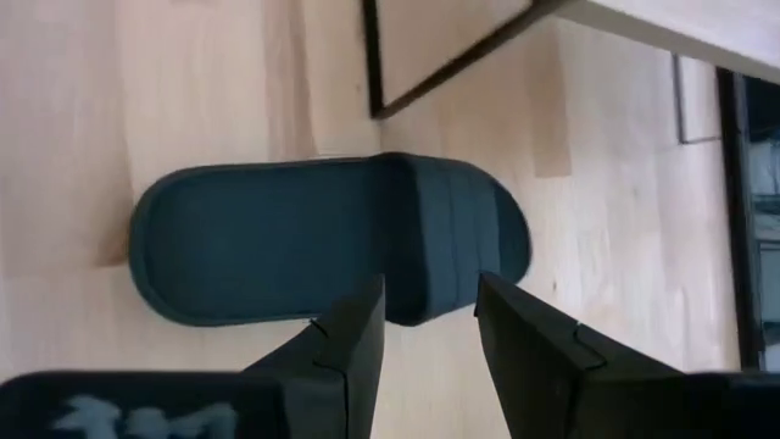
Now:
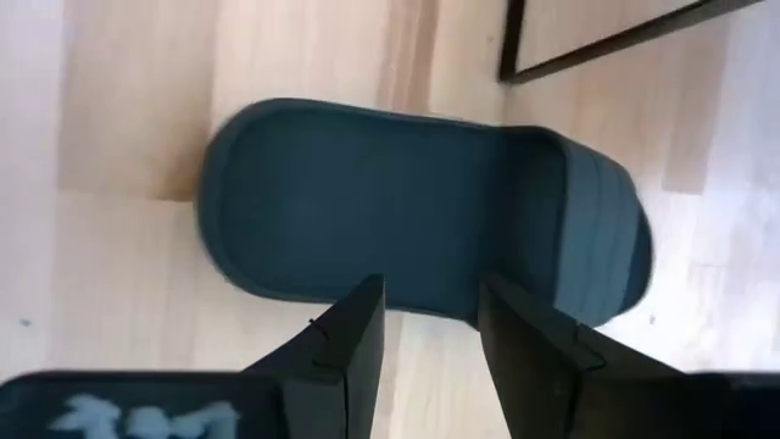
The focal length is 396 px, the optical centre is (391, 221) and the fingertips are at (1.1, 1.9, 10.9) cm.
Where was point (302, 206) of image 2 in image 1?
[218, 248]
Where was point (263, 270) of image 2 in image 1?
[196, 304]
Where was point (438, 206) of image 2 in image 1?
[331, 229]
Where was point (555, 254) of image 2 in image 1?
[422, 247]
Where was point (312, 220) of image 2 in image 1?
[228, 257]
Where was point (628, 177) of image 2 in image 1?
[484, 174]
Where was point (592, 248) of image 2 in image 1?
[453, 236]
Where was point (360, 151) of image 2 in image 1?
[258, 198]
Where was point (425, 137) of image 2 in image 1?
[310, 177]
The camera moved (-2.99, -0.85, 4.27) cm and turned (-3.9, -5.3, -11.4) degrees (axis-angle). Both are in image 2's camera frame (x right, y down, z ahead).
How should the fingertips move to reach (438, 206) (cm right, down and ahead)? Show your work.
In image 1: (331, 229)
Lens distortion: small
Corrected for the turn = (331, 229) rotated by (3.9, 5.3, 11.4) degrees = (370, 194)
Parallax in x = 370 − 438 = -68 px
Pixels from centre = 370 − 391 = -21 px
Depth = (focal length × move right − pixels from centre × move ahead) ÷ parallax = (396 × (-2.99) − (-21) × 4.27) ÷ (-68) = (-1184.04 − (-89.67)) ÷ (-68) = -1094.37 ÷ (-68) = 16.1 cm
Right of the camera = (x − centre x) × depth ÷ focal length = (438 − 391) × 16.1 ÷ 396 = 1.9 cm
Down from the camera = (y − centre y) × depth ÷ focal length = (206 − 221) × 16.1 ÷ 396 = -0.6 cm
From the fingertips = (right, down, depth) − fingertips = (1.9, -0.6, 16.1) − (1.1, 1.9, 10.9) = (0.8, -2.5, 5.2) cm
If I closed now, would that point be between the fingertips? no
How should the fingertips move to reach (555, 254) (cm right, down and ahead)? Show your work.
In image 1: (422, 247)
Lens distortion: small
Corrected for the turn = (422, 247) rotated by (3.9, 5.3, 11.4) degrees = (456, 230)
Parallax in x = 456 − 555 = -99 px
Pixels from centre = 456 − 391 = 65 px
Depth = (focal length × move right − pixels from centre × move ahead) ÷ parallax = (396 × (-2.99) − 65 × 4.27) ÷ (-99) = (-1184.04 − 277.55) ÷ (-99) = -1461.59 ÷ (-99) = 14.8 cm
Right of the camera = (x − centre x) × depth ÷ focal length = (555 − 391) × 14.8 ÷ 396 = 6.1 cm
Down from the camera = (y − centre y) × depth ÷ focal length = (254 − 221) × 14.8 ÷ 396 = 1.2 cm
From the fingertips = (right, down, depth) − fingertips = (6.1, 1.2, 14.8) − (1.1, 1.9, 10.9) = (5.0, -0.7, 3.9) cm
If I closed now, would that point be between the fingertips? no
